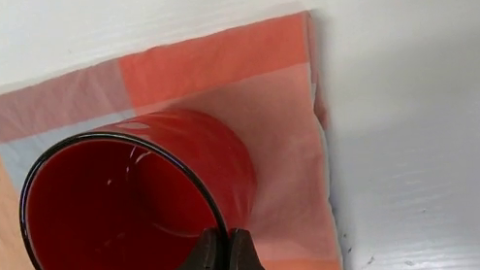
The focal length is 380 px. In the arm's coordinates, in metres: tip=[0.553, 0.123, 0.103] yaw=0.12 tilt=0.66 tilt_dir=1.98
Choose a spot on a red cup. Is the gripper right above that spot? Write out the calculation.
Red cup: pixel (120, 199)
Where the gripper would land: (247, 211)
Gap right in the image ≈ -0.073 m
Gap up in the image ≈ 0.000 m
Image right, in the arm's axes = (cos(yaw), sin(yaw)) = (cos(0.12), sin(0.12)) = (0.993, 0.120)
Image up, in the arm's axes = (-sin(yaw), cos(yaw)) = (-0.120, 0.993)
Move = gap right * image right + gap up * image up = -0.073 * (0.993, 0.120) + 0.000 * (-0.120, 0.993) = (-0.072, -0.009) m
Goal = tip + move = (0.553, 0.123) + (-0.072, -0.009) = (0.481, 0.114) m
Distance to move = sqrt((-0.072)^2 + (-0.009)^2) = 0.073 m
Lined up (within 0.02 m)? 0.073 >= 0.02, so no
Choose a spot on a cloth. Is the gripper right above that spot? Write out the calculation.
Cloth: pixel (249, 75)
Where the gripper would land: (247, 211)
Gap right in the image ≈ -0.004 m
Gap up in the image ≈ 0.065 m
Image right, in the arm's axes = (cos(yaw), sin(yaw)) = (cos(0.12), sin(0.12)) = (0.993, 0.120)
Image up, in the arm's axes = (-sin(yaw), cos(yaw)) = (-0.120, 0.993)
Move = gap right * image right + gap up * image up = -0.004 * (0.993, 0.120) + 0.065 * (-0.120, 0.993) = (-0.012, 0.064) m
Goal = tip + move = (0.553, 0.123) + (-0.012, 0.064) = (0.541, 0.187) m
Distance to move = sqrt((-0.012)^2 + 0.064^2) = 0.065 m
Lined up (within 0.02 m)? 0.065 >= 0.02, so no
